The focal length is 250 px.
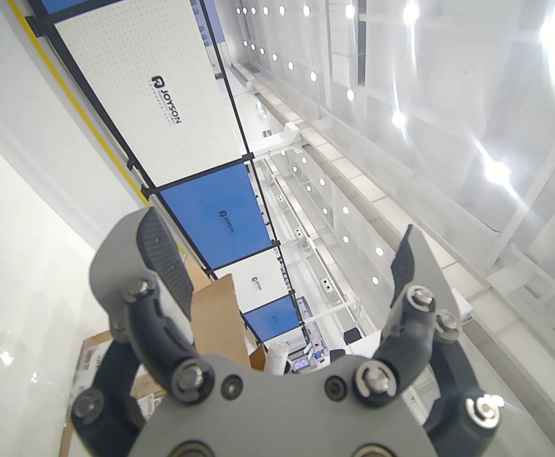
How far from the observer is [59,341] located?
37.2 cm

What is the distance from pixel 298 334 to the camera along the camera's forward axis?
5441 mm

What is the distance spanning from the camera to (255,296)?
13.453 ft

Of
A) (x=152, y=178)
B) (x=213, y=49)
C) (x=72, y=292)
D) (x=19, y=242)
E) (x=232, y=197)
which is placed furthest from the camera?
(x=232, y=197)

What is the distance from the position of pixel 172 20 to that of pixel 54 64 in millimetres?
897

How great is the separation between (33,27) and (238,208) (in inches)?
87.45

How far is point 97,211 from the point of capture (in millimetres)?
1650

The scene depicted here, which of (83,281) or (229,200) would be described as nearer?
(83,281)

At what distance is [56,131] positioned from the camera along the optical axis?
1.473 meters

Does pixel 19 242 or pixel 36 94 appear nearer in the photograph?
pixel 19 242

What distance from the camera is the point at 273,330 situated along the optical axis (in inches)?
194.60

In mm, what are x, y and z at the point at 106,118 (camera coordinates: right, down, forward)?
(-1439, -928, 1989)

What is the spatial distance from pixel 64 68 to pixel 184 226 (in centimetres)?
176.1

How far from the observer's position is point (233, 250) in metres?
3.371

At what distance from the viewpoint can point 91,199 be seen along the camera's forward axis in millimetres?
1627

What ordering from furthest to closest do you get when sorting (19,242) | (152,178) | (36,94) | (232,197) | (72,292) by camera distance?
(232,197) → (152,178) → (36,94) → (72,292) → (19,242)

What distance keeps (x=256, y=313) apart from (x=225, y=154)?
2938 mm

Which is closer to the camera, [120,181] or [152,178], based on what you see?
[120,181]

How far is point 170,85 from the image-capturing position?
1.957 meters

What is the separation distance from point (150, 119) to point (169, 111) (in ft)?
0.601

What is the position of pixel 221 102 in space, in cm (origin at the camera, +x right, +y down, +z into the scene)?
(-50.7, -113.7, 215.0)

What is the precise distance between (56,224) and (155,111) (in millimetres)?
2009

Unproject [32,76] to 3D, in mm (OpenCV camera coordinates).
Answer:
(-1501, -923, 1365)
